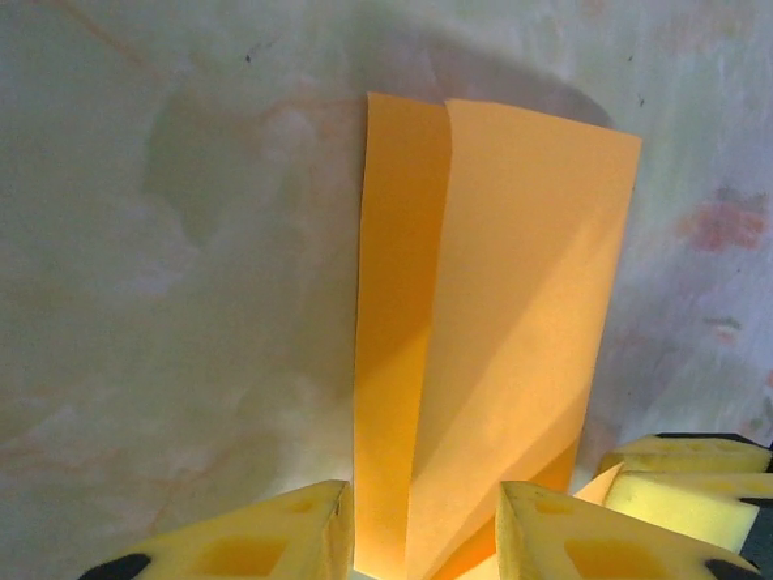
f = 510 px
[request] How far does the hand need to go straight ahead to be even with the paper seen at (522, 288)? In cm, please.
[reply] Around 4.2 cm.
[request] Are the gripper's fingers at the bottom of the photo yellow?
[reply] Yes, they are yellow.
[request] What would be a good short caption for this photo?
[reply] Folded orange paper on a marbled surface
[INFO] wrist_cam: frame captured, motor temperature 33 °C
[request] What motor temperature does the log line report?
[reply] The log line reports a motor temperature of 33 °C.
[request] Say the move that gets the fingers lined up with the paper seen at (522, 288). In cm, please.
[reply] Right by 2.3 cm, up by 1.8 cm.
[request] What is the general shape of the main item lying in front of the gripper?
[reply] It is roughly a long rectangle.
